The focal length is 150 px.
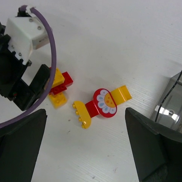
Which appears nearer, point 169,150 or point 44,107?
point 169,150

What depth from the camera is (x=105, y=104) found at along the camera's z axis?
0.308 m

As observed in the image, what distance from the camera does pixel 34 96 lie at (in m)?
0.274

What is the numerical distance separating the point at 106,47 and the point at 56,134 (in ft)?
0.829

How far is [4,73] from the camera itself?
0.241 m

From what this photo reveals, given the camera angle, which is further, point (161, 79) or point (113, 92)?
point (161, 79)

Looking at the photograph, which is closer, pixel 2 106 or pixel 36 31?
pixel 36 31

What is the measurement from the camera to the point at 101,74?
1.229 ft

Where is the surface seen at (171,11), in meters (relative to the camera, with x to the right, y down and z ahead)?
(0.203, -0.201, 0.377)

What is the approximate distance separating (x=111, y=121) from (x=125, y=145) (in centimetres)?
6.2

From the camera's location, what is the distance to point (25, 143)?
10.2 centimetres

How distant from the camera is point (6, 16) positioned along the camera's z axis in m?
0.427

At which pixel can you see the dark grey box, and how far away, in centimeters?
(181, 95), 34.6 centimeters

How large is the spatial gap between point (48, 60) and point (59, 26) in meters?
0.100

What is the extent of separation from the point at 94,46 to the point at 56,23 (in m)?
0.127

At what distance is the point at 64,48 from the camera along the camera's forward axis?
1.294ft

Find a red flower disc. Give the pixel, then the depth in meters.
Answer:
(104, 102), 0.308 meters

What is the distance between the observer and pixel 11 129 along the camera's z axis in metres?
0.093

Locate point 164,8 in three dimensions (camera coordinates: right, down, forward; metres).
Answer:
(0.186, -0.211, 0.380)
